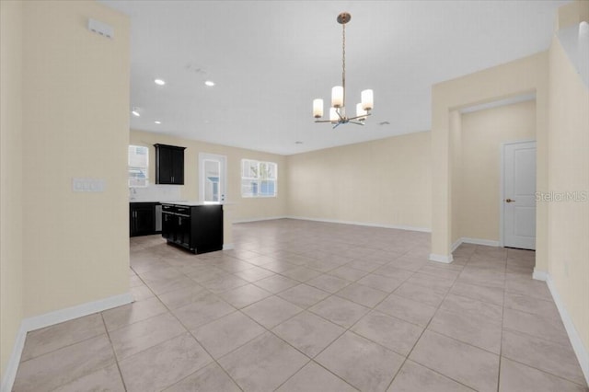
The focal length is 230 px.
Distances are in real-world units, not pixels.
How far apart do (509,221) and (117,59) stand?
6.59 m

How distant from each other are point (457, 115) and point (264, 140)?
5138 mm

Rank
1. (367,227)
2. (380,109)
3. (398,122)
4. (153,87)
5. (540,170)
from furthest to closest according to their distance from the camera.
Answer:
(367,227) → (398,122) → (380,109) → (153,87) → (540,170)

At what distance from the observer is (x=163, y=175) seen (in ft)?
21.2

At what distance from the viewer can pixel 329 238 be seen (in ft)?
18.3

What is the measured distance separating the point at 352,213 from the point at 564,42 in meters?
6.59

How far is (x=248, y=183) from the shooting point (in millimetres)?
9078

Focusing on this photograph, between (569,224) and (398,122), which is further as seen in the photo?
(398,122)

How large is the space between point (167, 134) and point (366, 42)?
6.16 m

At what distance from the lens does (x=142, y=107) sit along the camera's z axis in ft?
15.5

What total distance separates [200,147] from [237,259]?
5077mm

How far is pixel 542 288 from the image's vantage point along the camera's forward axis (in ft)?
8.56

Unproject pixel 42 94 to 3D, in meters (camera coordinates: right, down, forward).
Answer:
(-2.05, -0.83, 1.87)

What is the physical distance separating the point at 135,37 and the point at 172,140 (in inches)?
185

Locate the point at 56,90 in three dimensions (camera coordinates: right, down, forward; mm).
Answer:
(-2000, -886, 1932)

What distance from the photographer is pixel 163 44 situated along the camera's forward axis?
2770 mm

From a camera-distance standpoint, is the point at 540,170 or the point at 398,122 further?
the point at 398,122

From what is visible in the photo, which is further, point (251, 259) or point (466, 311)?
point (251, 259)

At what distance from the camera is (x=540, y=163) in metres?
2.89

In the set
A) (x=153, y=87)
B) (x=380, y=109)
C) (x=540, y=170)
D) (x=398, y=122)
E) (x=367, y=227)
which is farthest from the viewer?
(x=367, y=227)

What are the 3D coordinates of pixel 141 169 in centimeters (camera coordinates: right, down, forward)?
(-422, -72, 632)

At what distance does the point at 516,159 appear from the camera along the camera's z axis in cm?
440

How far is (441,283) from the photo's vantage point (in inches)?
108
